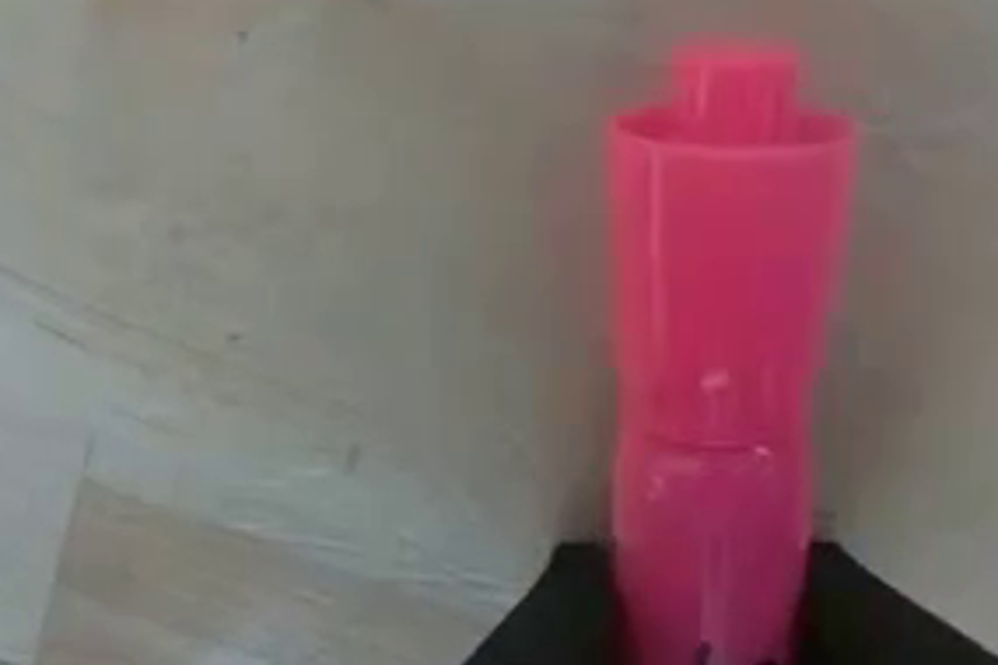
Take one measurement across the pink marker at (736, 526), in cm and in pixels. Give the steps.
Real size: about 1.6 cm
Edge pixels: (609, 526), (808, 527)
Size in pixels = sqrt((808 - 609)^2 + (527 - 526)^2) = 199 px
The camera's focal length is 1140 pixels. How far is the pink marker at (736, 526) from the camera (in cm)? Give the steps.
Distance = focal length * real size / size in pixels = 1140 * 1.6 / 199 = 9.2 cm
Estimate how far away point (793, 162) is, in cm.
8.0
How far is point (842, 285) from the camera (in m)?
0.094
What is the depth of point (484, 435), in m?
0.101
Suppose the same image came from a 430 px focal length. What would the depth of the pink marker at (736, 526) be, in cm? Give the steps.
Distance = focal length * real size / size in pixels = 430 * 1.6 / 199 = 3.5 cm
